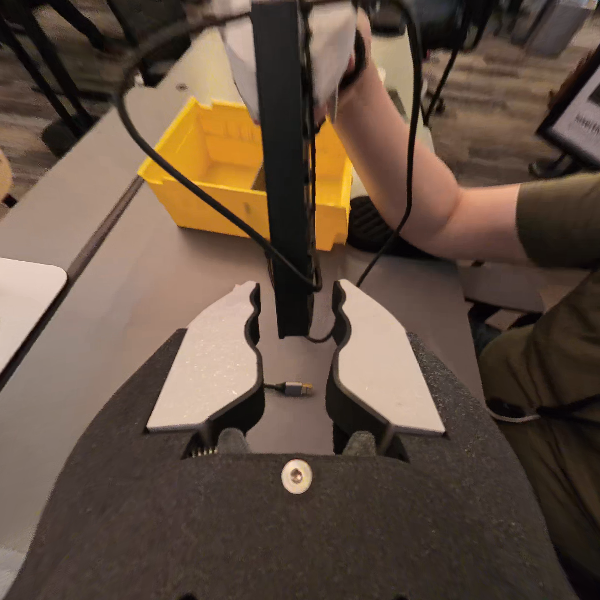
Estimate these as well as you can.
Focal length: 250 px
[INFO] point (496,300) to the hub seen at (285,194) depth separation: 391 millimetres.
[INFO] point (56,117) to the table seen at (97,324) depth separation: 1424 millimetres.
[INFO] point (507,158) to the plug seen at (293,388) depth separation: 1550 millimetres.
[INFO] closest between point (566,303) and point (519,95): Point (566,303).
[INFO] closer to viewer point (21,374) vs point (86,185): Point (21,374).
